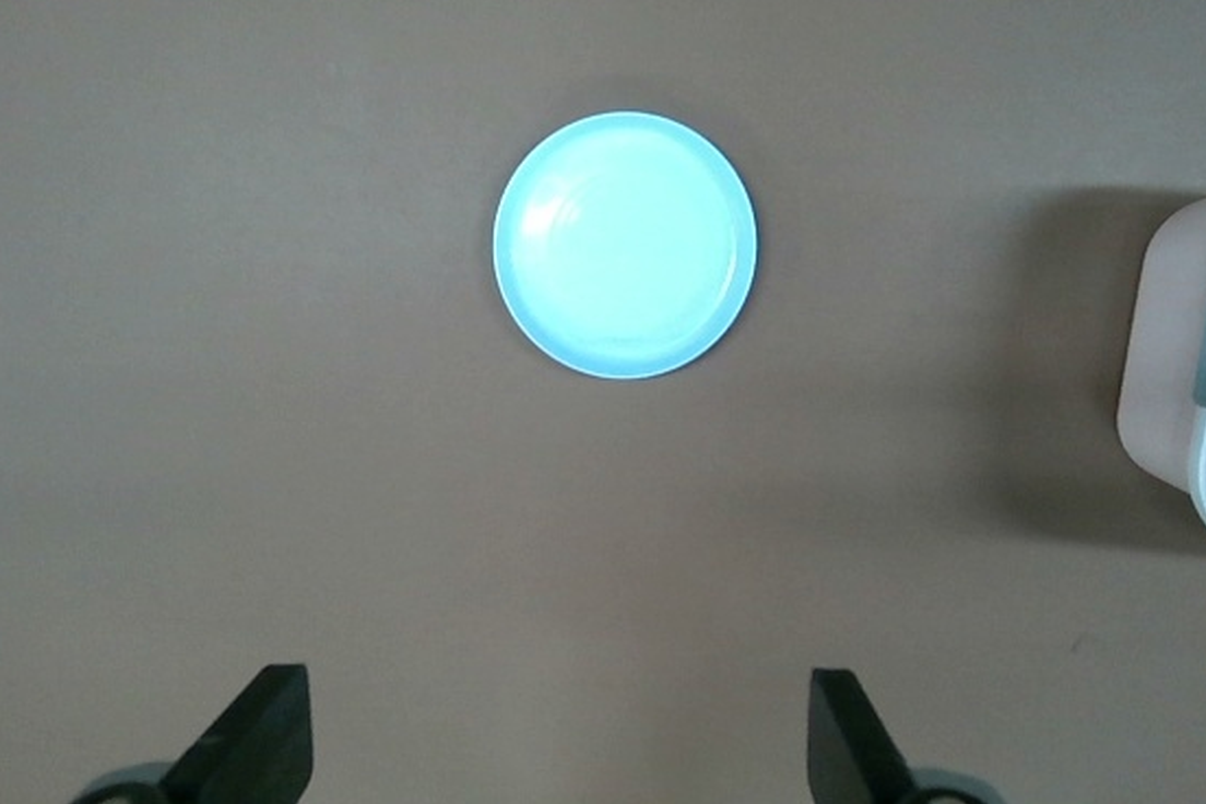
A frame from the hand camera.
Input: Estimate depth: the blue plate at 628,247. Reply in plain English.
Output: Relative to the camera, the blue plate at 628,247 sits at a depth of 0.607 metres.
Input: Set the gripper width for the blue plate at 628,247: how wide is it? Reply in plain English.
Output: Edge to edge, the blue plate at 628,247 spans 0.187 metres.
